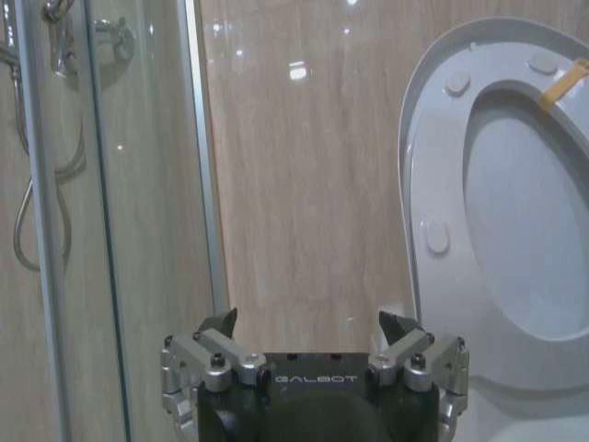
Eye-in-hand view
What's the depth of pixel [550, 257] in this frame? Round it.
45 centimetres.
